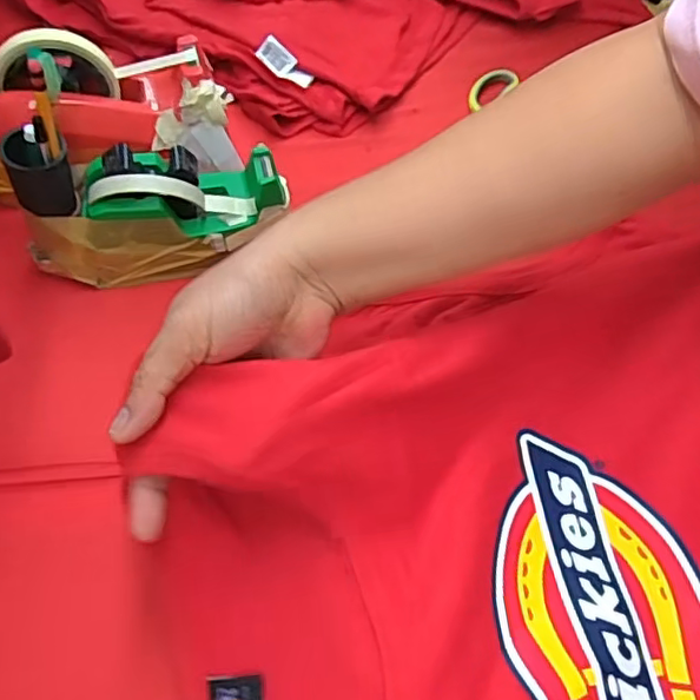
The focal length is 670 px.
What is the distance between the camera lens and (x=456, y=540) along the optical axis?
0.407m

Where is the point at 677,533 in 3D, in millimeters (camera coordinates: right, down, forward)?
(210, 118, 431)

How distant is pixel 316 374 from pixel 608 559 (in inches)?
8.91

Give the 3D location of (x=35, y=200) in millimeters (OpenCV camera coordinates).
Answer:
(-213, -101, 455)

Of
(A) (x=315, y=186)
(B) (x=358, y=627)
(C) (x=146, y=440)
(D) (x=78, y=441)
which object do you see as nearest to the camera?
(C) (x=146, y=440)

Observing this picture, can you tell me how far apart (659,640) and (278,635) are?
22.6 cm

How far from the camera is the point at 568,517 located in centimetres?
43.4

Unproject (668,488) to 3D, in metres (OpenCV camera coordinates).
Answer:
(0.210, 0.091, 0.441)

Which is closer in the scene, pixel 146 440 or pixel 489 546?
pixel 146 440

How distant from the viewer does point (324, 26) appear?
650mm

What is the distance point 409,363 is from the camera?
384mm

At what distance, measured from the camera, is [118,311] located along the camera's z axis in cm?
51.4

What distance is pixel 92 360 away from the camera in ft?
1.621

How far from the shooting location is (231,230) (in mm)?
506

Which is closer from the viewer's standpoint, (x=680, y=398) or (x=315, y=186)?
(x=680, y=398)

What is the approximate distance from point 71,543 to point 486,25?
2.013 feet

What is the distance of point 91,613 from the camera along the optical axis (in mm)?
402

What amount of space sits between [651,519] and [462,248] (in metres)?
0.223

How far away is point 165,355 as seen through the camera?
331 mm

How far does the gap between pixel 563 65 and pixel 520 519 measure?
268 mm

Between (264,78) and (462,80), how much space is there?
0.628 feet

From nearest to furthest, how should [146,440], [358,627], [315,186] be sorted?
[146,440] → [358,627] → [315,186]
